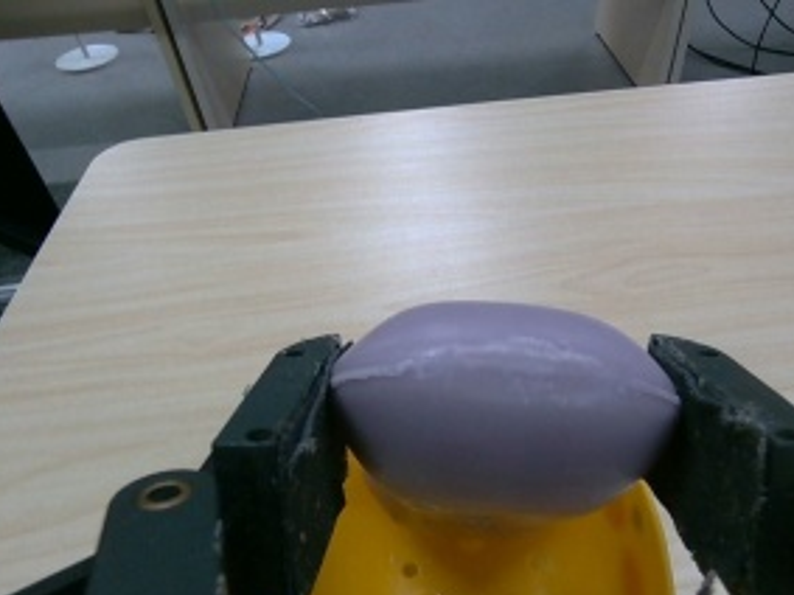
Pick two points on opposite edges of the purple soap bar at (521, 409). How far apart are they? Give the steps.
Physical span ~ 4.7 cm
Edge pixels: (340, 409), (677, 409)
Span in pixels = 677 - 340 = 337 px
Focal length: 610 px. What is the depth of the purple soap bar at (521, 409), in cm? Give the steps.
Distance = focal length * physical span / span in pixels = 610 * 4.7 / 337 = 8.5 cm
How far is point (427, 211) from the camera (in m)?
0.295
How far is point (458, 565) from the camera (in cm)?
14.2
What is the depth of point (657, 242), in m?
0.273
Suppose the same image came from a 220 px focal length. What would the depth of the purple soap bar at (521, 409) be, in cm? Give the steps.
Distance = focal length * physical span / span in pixels = 220 * 4.7 / 337 = 3.1 cm
